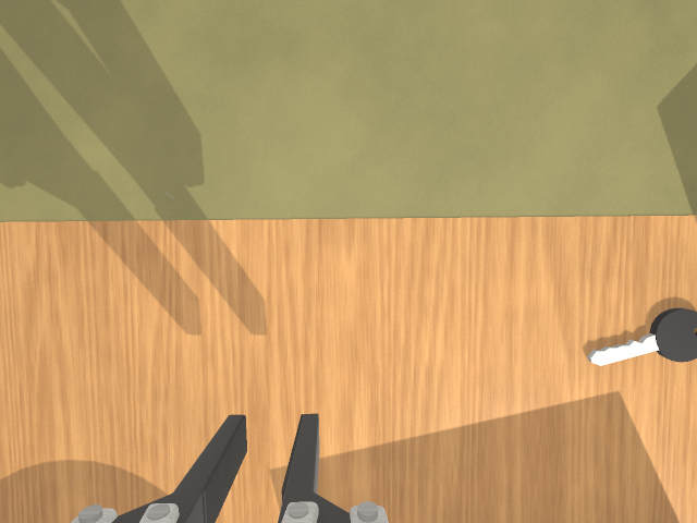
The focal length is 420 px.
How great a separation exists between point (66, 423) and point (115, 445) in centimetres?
2.2

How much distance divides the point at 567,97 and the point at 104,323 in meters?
0.207

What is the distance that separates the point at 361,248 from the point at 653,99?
12.8 centimetres

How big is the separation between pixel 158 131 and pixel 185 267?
0.183 ft

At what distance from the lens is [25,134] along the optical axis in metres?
0.170

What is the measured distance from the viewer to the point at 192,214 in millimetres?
170

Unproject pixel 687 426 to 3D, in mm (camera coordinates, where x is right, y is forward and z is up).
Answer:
(137, 170, -67)

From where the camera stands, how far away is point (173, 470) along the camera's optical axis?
0.577 feet

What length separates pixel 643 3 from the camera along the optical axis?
0.529ft

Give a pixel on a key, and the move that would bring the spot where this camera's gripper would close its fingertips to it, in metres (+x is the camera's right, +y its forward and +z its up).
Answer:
[661,339], offset (0.148, 0.021, 0.028)

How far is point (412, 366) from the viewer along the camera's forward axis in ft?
0.561

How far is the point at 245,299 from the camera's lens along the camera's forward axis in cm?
17.1

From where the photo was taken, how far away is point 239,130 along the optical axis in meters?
0.168

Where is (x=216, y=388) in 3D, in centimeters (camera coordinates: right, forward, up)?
(-5.5, 17.3, -5.2)

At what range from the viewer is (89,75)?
16.8cm
